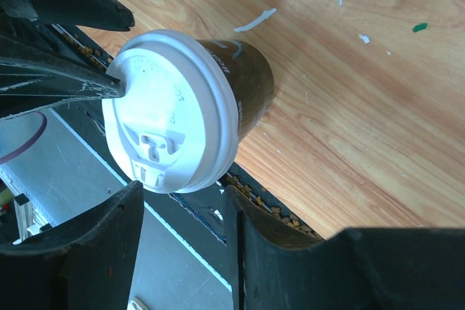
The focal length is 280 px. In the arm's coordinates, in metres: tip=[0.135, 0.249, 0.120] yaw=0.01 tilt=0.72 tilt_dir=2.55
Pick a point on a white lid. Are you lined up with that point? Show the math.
White lid: at (172, 135)
Where the gripper would land if lowered vertically: (182, 186)
Error right in the picture ≈ -0.008 m
Error up in the picture ≈ 0.027 m
Picture right, in the arm's axes = (cos(yaw), sin(yaw)) = (cos(0.01), sin(0.01)) = (1.000, 0.010)
Picture up, in the arm's axes = (-sin(yaw), cos(yaw)) = (-0.010, 1.000)
Move = error right · picture right + error up · picture up = -0.008 · (1.000, 0.010) + 0.027 · (-0.010, 1.000) = (-0.008, 0.027) m
New position = tip + move = (0.135, 0.249) + (-0.008, 0.027) = (0.127, 0.276) m
Length of the move = √((-0.008)² + 0.027²) = 0.028 m
Lined up (within 0.02 m)? 0.028 ≥ 0.02, so no
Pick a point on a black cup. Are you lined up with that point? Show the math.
Black cup: at (241, 61)
Where the gripper would land if lowered vertically: (182, 186)
Error right in the picture ≈ -0.001 m
Error up in the picture ≈ 0.056 m
Picture right, in the arm's axes = (cos(yaw), sin(yaw)) = (cos(0.01), sin(0.01)) = (1.000, 0.010)
Picture up, in the arm's axes = (-sin(yaw), cos(yaw)) = (-0.010, 1.000)
Move = error right · picture right + error up · picture up = -0.001 · (1.000, 0.010) + 0.056 · (-0.010, 1.000) = (-0.002, 0.056) m
New position = tip + move = (0.135, 0.249) + (-0.002, 0.056) = (0.133, 0.305) m
Length of the move = √((-0.002)² + 0.056²) = 0.056 m
Lined up (within 0.02 m)? 0.056 ≥ 0.02, so no
